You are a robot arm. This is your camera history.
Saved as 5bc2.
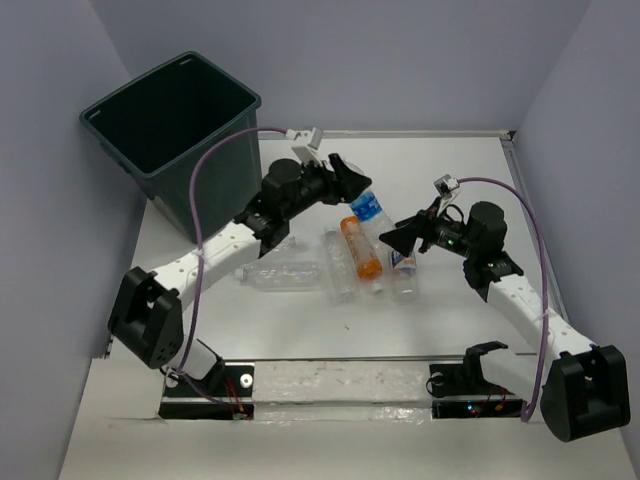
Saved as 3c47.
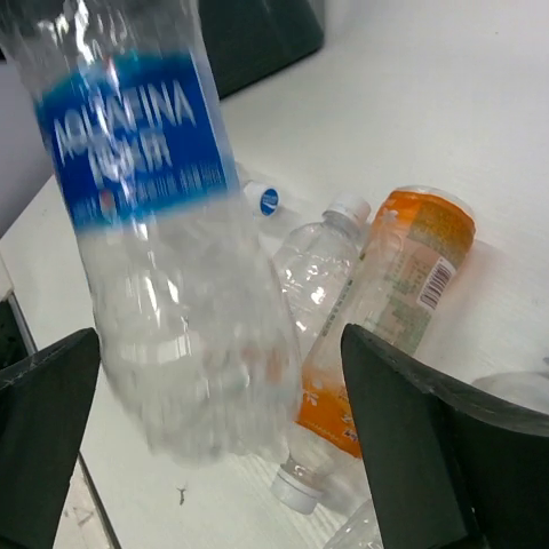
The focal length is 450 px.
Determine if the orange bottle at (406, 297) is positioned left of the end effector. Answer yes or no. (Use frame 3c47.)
No
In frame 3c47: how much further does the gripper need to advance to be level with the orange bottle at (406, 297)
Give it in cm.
~8.5 centimetres
